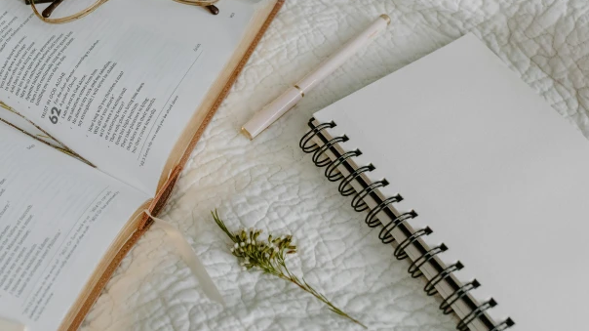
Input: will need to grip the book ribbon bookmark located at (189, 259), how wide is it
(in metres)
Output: Somewhere near 0.007 m.
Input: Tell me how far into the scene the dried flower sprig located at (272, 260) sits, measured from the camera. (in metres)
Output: That's 0.513 m.
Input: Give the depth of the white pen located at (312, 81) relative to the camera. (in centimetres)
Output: I'd estimate 57.2 cm.
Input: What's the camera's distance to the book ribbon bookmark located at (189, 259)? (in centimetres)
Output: It's roughly 51.8 cm from the lens.
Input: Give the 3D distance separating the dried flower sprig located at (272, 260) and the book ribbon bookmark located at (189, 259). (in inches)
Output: ~2.0 in
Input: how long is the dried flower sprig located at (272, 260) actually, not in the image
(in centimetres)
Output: Around 11.2 cm long.
